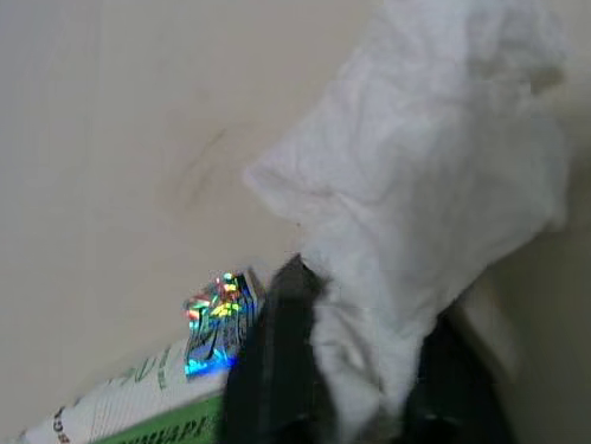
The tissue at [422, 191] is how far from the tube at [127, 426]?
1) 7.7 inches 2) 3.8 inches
2) 3.8 inches

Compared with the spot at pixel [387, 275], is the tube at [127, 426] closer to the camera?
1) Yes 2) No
2) No

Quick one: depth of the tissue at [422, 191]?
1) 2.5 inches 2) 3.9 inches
1) 2.5 inches

